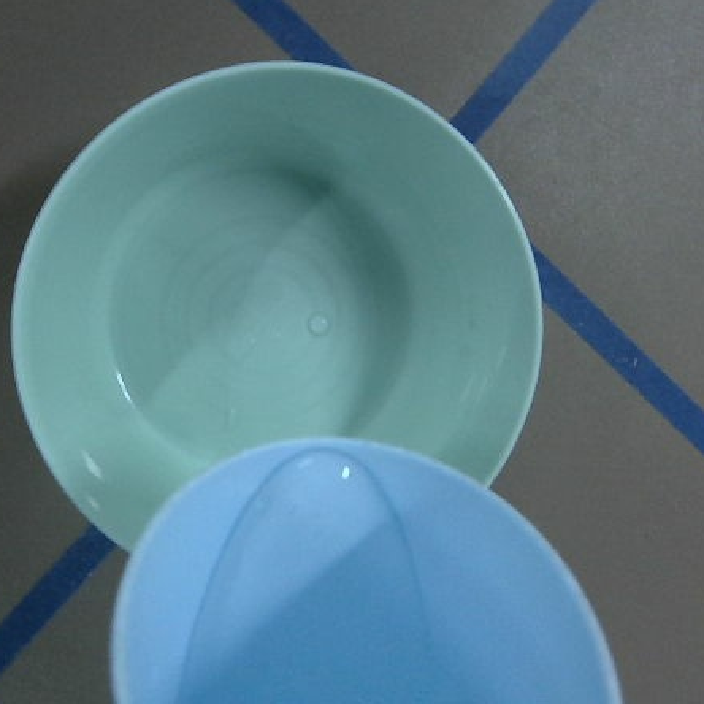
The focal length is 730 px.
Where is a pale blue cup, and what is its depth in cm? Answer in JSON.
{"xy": [322, 570], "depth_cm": 14.6}
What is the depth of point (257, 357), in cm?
20.6
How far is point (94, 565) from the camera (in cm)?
20.8
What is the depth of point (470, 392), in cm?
18.6
